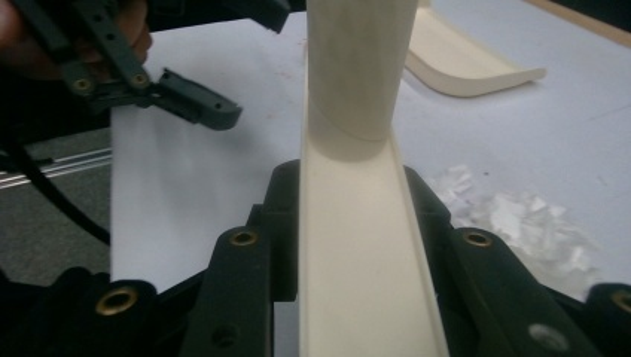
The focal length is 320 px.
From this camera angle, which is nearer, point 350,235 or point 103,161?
point 350,235

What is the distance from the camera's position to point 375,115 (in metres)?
0.088

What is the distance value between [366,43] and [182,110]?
11.4 centimetres

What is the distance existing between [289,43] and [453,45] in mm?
165

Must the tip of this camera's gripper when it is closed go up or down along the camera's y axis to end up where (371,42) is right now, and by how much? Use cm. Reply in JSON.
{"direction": "up", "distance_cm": 3.7}

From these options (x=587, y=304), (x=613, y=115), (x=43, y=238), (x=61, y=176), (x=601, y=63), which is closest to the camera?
(x=587, y=304)

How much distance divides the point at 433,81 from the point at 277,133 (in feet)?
0.448

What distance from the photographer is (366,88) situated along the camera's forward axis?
0.081m

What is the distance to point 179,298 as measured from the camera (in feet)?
0.221

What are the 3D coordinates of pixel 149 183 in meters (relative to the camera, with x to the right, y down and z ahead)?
(-0.102, 0.003, 0.199)

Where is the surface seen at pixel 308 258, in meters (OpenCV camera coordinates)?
(-0.001, 0.018, 0.073)

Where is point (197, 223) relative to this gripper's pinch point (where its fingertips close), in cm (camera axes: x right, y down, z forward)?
(-7.4, 1.9, 6.7)

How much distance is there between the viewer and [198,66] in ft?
0.954

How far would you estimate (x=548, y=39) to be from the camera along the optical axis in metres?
0.342

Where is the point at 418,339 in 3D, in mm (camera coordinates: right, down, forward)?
(19, 30, 60)

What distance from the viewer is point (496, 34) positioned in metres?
0.346

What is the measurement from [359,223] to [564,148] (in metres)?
0.223

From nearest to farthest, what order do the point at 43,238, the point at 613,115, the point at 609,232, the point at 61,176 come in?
the point at 609,232 → the point at 613,115 → the point at 43,238 → the point at 61,176

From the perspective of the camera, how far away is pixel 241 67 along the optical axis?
29.0 centimetres

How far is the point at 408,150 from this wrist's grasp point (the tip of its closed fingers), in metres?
0.124

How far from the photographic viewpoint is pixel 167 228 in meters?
0.177

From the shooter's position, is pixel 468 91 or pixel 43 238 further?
pixel 43 238

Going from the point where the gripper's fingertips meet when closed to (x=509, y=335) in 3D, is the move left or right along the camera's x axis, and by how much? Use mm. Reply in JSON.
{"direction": "right", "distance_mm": 21}

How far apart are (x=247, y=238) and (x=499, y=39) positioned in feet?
1.228

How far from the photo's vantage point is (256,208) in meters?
0.089
